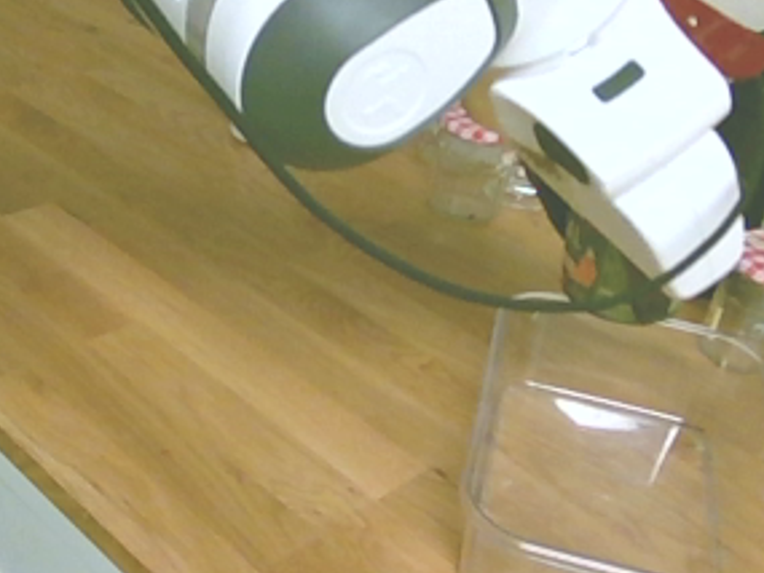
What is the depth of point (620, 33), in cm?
42.1
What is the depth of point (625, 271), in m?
0.539
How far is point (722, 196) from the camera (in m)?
0.431
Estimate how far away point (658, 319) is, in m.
0.575
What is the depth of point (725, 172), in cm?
42.7
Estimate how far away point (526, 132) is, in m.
0.442
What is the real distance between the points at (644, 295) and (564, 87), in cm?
15.6
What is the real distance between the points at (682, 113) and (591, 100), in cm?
3.5
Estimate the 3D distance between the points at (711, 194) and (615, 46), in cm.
7.2
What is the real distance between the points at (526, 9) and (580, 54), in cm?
3.5
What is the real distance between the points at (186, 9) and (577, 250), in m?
0.315
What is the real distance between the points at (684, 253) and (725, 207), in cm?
2.4
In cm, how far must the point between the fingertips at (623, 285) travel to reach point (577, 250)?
3.4
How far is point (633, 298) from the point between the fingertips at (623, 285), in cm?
5.4
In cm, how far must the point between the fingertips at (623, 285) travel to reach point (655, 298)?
6.0
